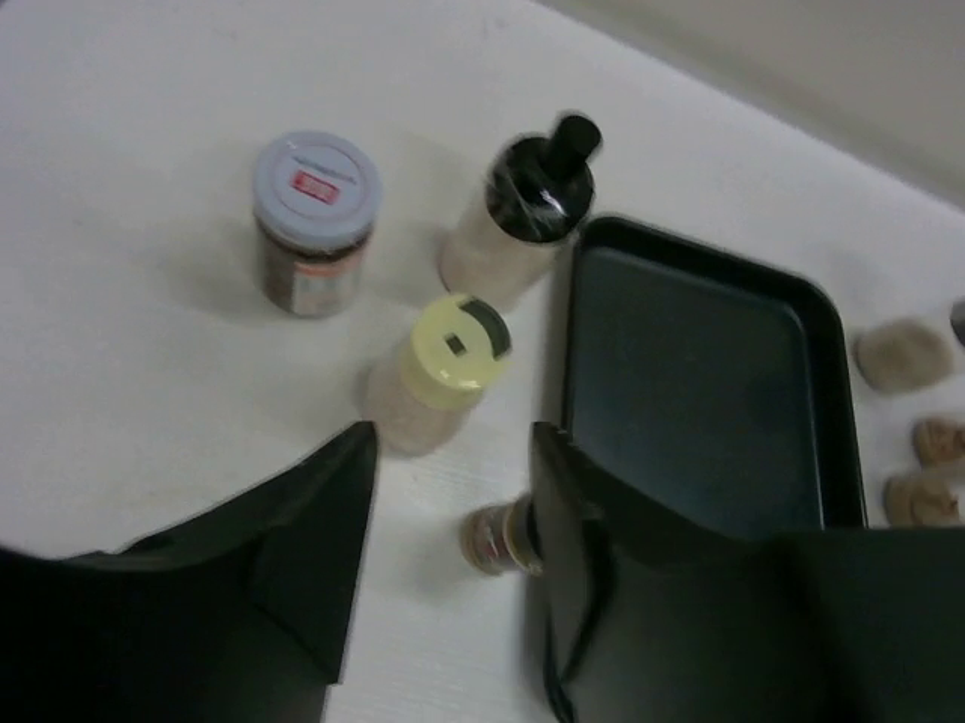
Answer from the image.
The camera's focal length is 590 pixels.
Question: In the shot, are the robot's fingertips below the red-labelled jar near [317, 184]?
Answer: Yes

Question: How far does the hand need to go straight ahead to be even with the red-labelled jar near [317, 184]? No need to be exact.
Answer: 162 mm

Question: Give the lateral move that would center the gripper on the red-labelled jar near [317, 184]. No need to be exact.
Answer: Left by 68 mm

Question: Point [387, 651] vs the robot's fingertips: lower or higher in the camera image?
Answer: Lower

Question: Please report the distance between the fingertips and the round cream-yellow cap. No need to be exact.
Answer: 111 mm

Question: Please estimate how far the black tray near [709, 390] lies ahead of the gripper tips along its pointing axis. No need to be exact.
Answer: 179 mm

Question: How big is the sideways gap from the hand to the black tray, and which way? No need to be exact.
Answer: Right by 179 mm

